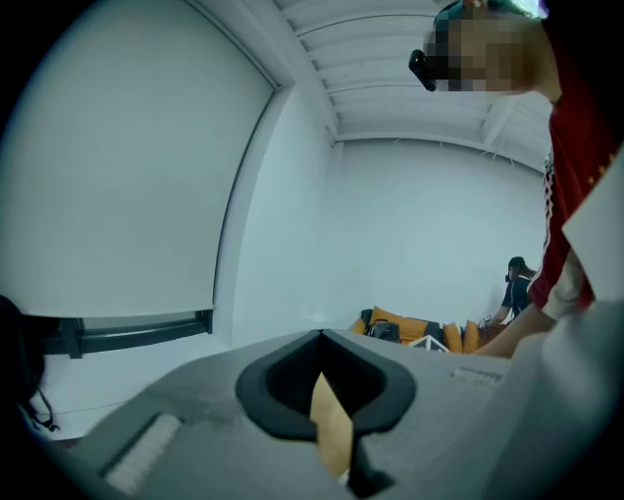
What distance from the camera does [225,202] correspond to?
0.86 m

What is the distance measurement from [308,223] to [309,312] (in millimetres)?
1009

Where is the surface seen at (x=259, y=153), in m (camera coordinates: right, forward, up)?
(-0.350, 0.858, 0.641)

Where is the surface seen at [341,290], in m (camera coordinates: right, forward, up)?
(0.320, 1.531, -0.431)

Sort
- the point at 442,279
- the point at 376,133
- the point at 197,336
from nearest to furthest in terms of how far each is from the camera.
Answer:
the point at 197,336 < the point at 442,279 < the point at 376,133

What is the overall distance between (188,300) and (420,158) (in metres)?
2.46

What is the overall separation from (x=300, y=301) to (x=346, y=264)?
629mm

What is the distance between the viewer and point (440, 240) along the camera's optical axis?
119.3cm

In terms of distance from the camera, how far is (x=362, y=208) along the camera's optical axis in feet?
5.04

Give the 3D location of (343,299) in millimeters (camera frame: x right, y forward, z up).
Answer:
(340, 1513, -525)

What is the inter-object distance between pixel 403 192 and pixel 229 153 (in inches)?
63.92

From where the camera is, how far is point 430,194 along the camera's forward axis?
4.129 feet

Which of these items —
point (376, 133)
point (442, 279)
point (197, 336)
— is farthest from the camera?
point (376, 133)

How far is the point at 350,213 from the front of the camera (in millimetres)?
1581

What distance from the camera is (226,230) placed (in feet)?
2.91

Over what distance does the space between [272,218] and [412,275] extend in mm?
1372

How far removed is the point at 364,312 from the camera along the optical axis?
1358 mm

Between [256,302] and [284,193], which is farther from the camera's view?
[284,193]

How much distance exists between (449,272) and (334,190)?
60.15 inches

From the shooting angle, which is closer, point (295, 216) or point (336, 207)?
point (295, 216)

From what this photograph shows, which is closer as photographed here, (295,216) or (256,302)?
(256,302)

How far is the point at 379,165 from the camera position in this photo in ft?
4.92

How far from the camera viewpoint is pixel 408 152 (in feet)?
4.50
